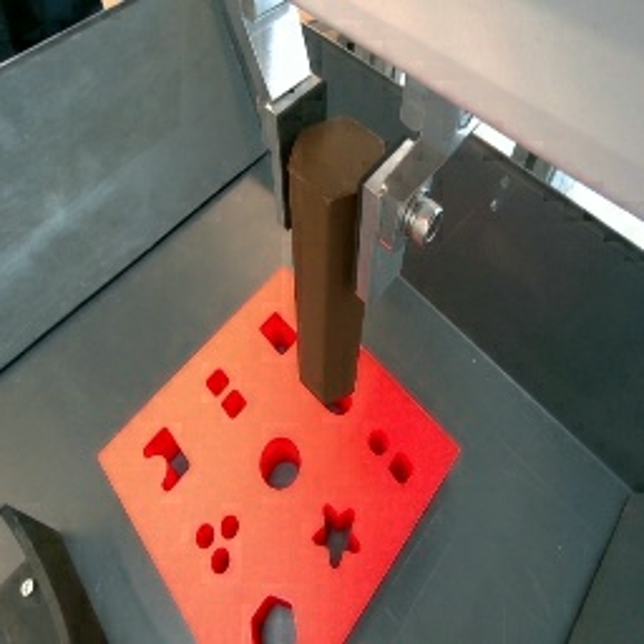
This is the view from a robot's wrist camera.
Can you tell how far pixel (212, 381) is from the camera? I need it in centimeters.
approximately 38.2 cm
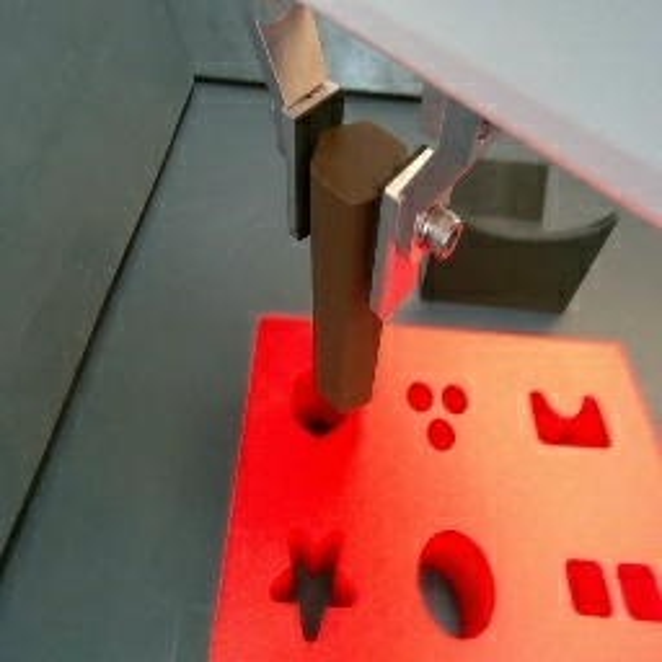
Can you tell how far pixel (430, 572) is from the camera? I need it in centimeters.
approximately 22.5 cm
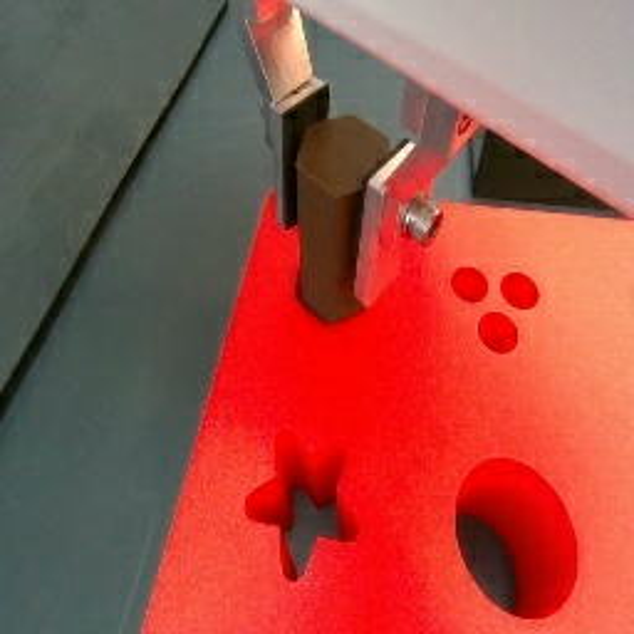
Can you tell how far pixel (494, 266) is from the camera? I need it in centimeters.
approximately 16.5 cm
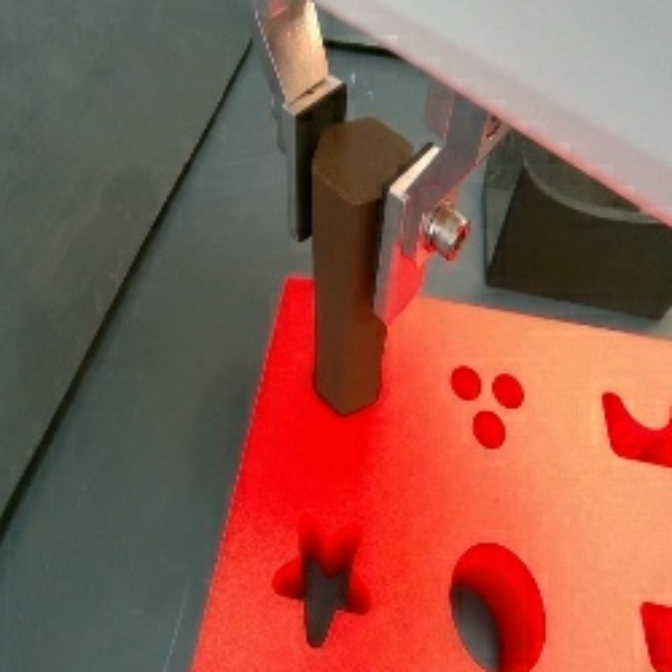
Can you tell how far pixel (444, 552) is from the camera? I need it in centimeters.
approximately 16.8 cm
